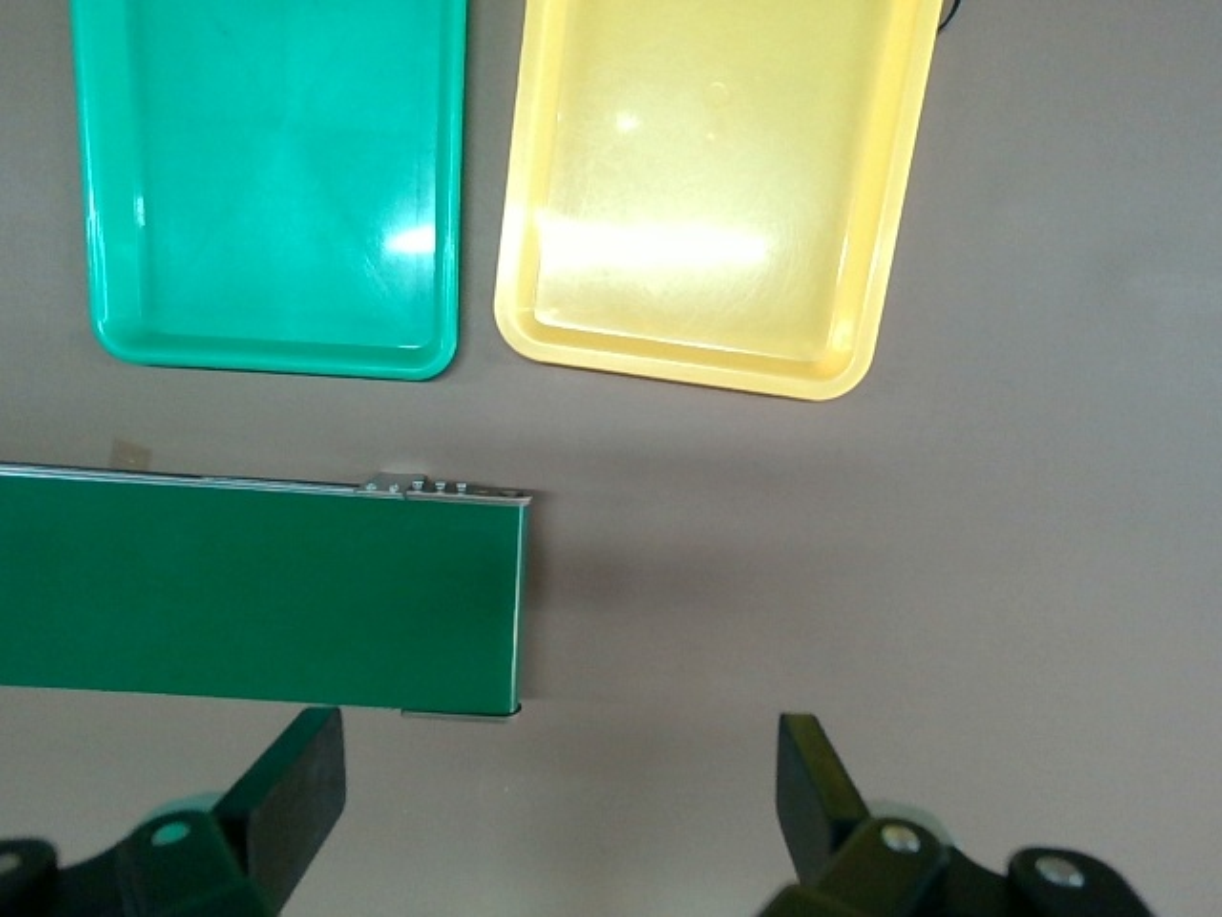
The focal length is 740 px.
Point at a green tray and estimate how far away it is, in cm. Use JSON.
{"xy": [273, 142], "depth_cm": 50.9}
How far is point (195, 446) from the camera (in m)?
0.546
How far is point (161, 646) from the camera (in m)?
0.499
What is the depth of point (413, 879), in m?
0.614
